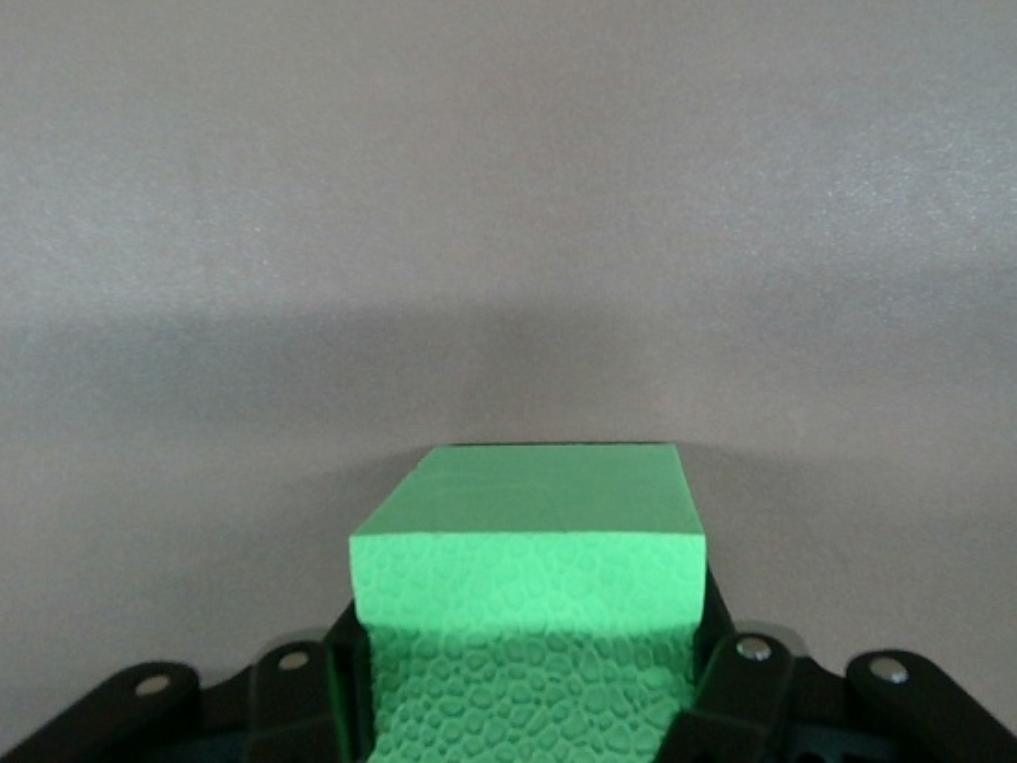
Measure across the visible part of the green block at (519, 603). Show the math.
Real size ~ 5.9 cm
Endpoints: (357, 603), (700, 603)
Apparent size = 700 - 357 = 343 px
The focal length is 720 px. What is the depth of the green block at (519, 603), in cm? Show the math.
Depth = focal length * real size / apparent size = 720 * 5.9 / 343 = 12.4 cm
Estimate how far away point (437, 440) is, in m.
0.183
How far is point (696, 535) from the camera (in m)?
0.121
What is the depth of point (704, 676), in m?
0.115
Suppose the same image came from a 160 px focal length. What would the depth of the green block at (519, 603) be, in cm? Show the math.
Depth = focal length * real size / apparent size = 160 * 5.9 / 343 = 2.8 cm
